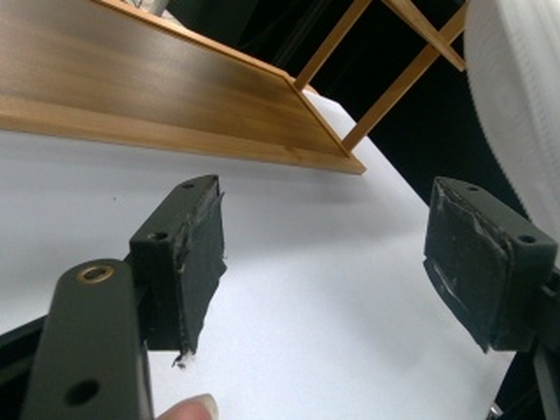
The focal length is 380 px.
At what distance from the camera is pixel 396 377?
27.9cm

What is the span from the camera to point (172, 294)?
7.9cm

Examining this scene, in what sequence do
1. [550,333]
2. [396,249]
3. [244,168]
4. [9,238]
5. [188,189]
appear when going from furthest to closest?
[396,249], [244,168], [9,238], [188,189], [550,333]

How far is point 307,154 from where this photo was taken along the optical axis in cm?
43.6

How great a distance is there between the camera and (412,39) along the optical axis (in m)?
1.382

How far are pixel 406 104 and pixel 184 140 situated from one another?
4.014ft

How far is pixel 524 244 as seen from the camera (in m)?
0.071

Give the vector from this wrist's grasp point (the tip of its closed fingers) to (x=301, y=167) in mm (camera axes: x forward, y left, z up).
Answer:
(322, -14, 44)

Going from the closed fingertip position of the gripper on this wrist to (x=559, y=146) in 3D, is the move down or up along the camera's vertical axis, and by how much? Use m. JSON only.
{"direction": "up", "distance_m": 0.040}

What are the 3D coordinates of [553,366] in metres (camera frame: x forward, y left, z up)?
(0.068, -0.052, -0.030)

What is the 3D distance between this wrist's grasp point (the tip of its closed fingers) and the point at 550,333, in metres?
0.062

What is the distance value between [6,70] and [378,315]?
320 millimetres

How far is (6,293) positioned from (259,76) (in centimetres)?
44.8

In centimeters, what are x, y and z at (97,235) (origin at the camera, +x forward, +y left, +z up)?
(20.9, 9.8, -1.4)

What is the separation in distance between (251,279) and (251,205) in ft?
0.256

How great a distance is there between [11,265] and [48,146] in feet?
0.286

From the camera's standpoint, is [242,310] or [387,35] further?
[387,35]

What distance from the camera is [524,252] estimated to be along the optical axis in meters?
0.071

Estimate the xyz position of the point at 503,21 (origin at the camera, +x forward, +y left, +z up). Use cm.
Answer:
(24.9, -15.3, 12.9)

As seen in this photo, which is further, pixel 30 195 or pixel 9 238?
pixel 30 195

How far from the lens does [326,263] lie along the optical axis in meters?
0.327

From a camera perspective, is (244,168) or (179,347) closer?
(179,347)

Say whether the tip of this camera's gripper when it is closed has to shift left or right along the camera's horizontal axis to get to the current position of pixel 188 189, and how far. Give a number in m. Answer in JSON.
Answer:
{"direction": "left", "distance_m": 0.035}

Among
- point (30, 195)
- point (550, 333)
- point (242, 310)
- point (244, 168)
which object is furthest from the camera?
point (244, 168)

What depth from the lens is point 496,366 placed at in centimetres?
38.9

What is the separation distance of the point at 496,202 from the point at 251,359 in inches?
6.53

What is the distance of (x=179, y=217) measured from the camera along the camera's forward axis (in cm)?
8.4
